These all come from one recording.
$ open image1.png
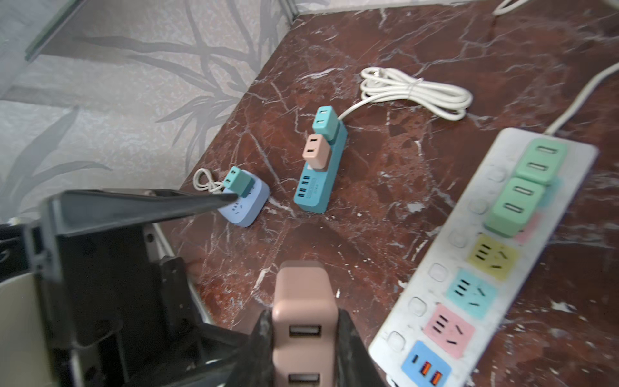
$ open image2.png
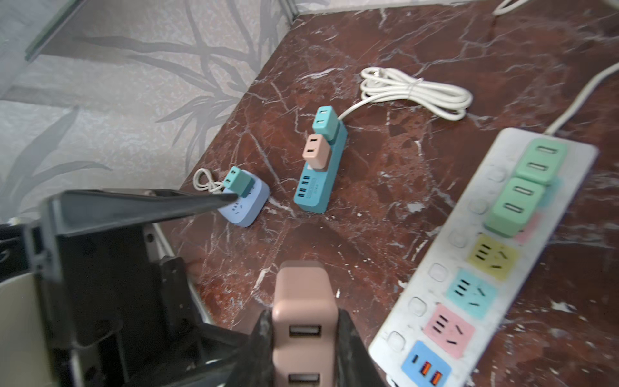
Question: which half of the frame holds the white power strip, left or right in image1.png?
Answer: Right

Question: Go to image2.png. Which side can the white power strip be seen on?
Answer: Right

